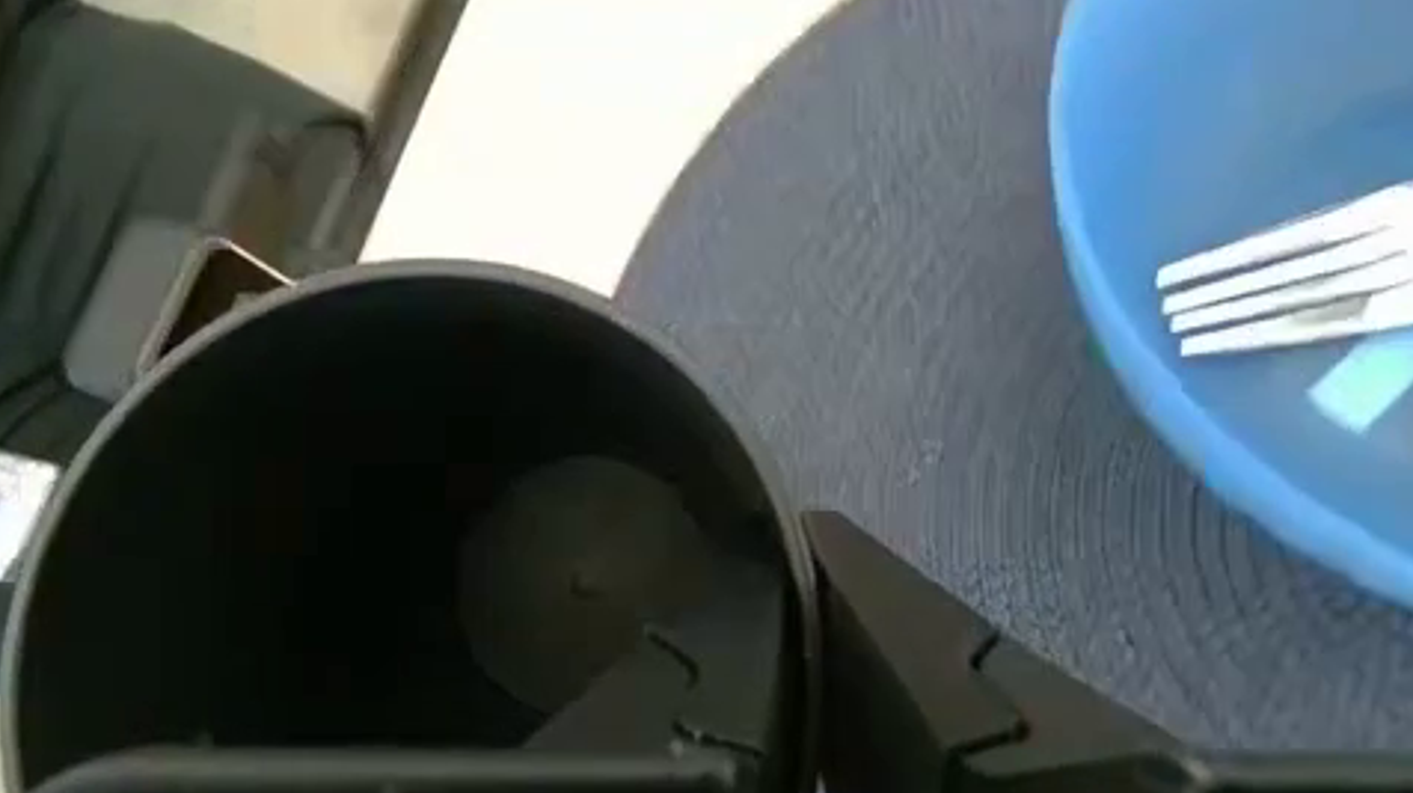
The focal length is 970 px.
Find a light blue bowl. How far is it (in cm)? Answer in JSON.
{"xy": [1340, 34], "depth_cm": 19.7}
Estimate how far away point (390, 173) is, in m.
0.284
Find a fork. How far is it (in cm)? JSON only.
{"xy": [1405, 256], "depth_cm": 18.8}
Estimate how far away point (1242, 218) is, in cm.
20.4
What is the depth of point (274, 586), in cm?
12.7
